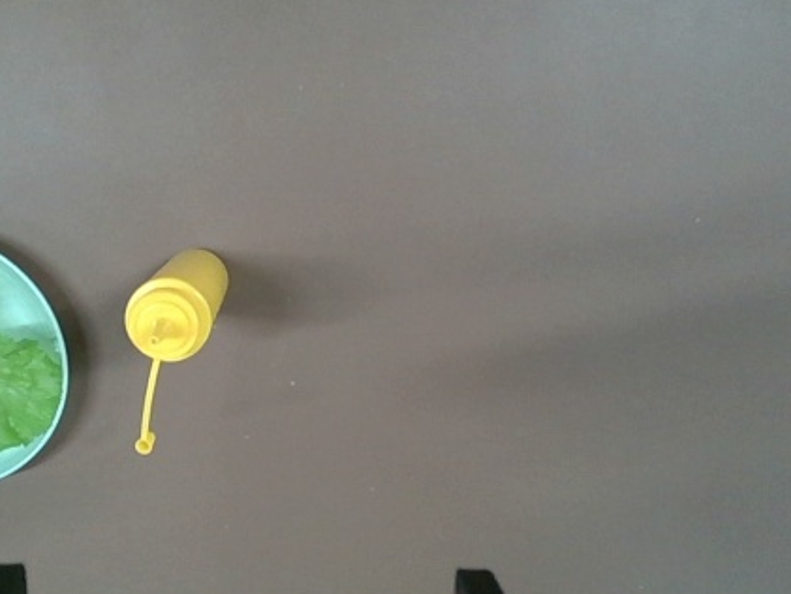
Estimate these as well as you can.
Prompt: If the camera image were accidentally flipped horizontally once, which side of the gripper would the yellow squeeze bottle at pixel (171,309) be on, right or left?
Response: right

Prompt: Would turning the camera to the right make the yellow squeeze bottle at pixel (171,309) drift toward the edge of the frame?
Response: yes

